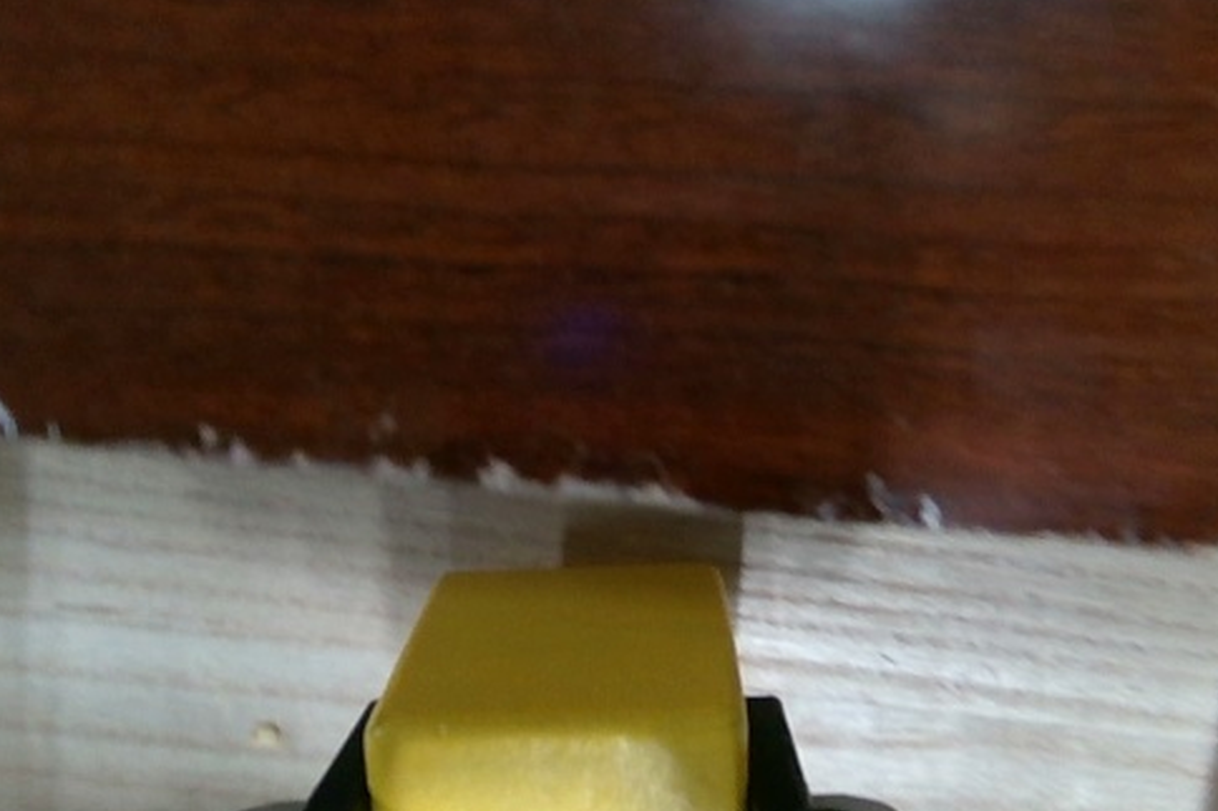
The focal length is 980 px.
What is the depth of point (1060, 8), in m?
0.087
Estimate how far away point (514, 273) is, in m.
0.091
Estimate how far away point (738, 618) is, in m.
0.187
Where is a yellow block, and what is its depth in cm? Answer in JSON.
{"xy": [557, 736], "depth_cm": 12.2}
